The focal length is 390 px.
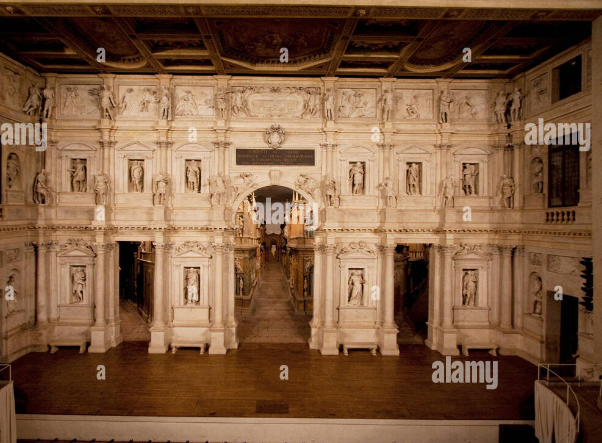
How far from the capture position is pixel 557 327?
14.0 m

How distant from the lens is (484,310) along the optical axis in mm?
15727

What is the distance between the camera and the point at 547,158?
1455 centimetres

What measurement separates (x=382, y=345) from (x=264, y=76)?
1152cm

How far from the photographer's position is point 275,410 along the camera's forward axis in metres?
10.4

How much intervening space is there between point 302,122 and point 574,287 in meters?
10.9

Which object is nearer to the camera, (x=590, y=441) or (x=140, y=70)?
(x=590, y=441)

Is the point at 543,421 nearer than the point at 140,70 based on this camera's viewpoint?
Yes

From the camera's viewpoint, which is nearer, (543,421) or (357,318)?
(543,421)

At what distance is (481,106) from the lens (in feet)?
53.0

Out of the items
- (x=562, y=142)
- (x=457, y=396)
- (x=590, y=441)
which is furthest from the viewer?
(x=562, y=142)

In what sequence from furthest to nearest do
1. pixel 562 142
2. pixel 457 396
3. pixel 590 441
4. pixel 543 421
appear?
pixel 562 142, pixel 457 396, pixel 543 421, pixel 590 441

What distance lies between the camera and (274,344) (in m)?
15.8

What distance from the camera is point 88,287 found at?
15.0 metres

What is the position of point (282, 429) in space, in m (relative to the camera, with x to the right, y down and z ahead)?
(-0.50, 5.48, 9.94)

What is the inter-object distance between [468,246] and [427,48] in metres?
7.50

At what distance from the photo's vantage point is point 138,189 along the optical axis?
50.7 feet

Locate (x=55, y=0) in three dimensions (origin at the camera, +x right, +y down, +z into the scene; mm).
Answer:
(-6399, -5722, 10207)

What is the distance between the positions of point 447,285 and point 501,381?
3.94 m

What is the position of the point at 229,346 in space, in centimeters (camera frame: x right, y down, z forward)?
(-288, 500, 1516)

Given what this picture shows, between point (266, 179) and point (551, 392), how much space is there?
36.9 feet

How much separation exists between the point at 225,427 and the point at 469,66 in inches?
583

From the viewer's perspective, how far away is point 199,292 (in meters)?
15.3
